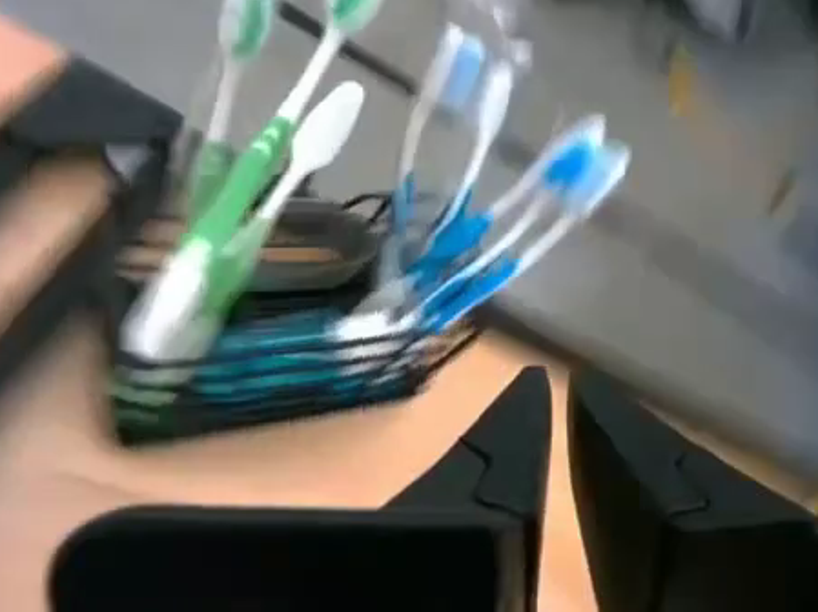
how far do I still have to push forward to be even with the brushes at x=461, y=197

Around 0.175 metres

How far do the fingertips need to slide left or right to match up with the brushes at x=461, y=197?

Left by 0.028 metres

